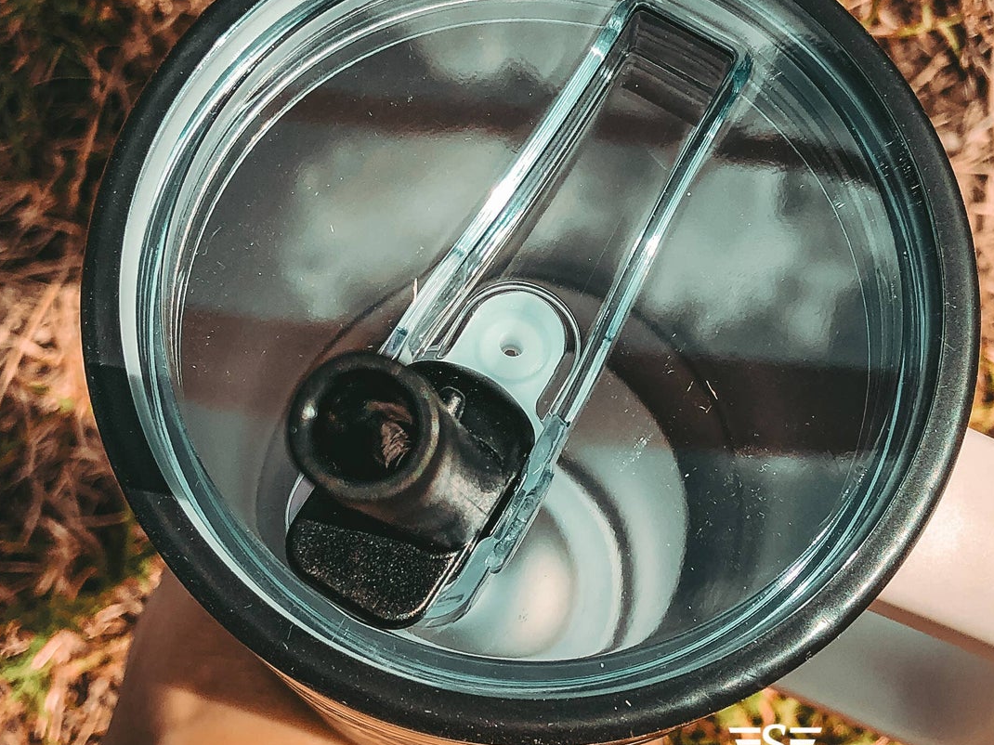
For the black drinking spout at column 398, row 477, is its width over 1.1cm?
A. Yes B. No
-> A
